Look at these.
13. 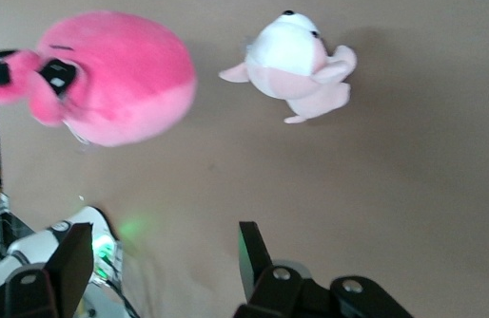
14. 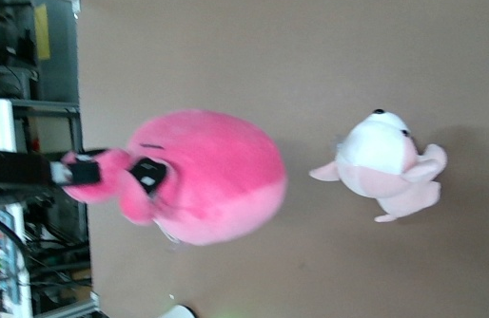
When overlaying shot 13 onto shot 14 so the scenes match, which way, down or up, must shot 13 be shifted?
down

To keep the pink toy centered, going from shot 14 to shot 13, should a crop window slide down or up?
up

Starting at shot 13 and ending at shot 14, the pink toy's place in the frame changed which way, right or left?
right

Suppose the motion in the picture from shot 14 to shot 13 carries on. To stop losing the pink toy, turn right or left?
left

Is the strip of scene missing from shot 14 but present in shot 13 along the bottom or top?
bottom

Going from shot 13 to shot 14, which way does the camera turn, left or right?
left

